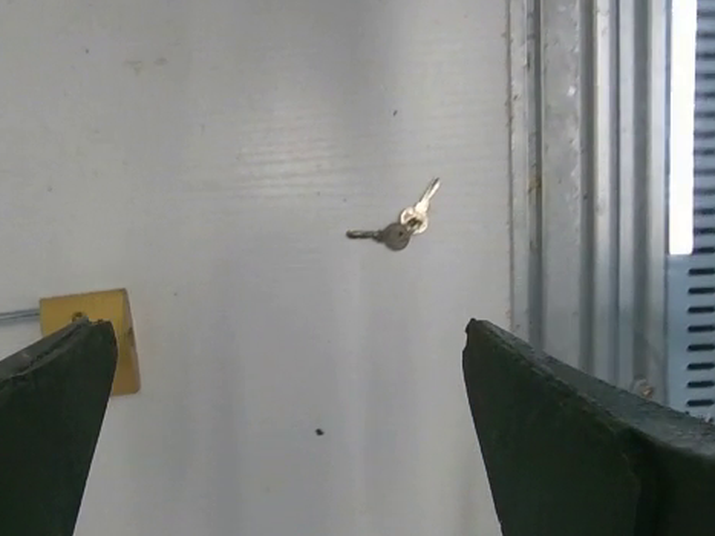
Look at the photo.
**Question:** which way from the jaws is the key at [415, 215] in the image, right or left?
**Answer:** Right

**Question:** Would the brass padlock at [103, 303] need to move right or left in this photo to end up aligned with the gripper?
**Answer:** Right

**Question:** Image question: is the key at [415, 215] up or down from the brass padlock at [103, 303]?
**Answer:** Up

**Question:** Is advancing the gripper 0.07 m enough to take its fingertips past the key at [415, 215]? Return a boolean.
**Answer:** False

